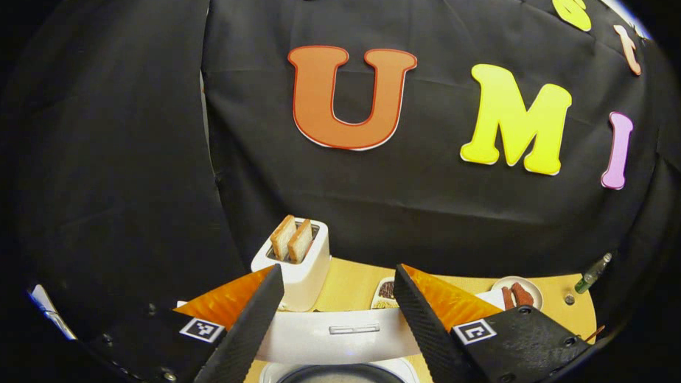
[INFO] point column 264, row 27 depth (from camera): 47.4 cm
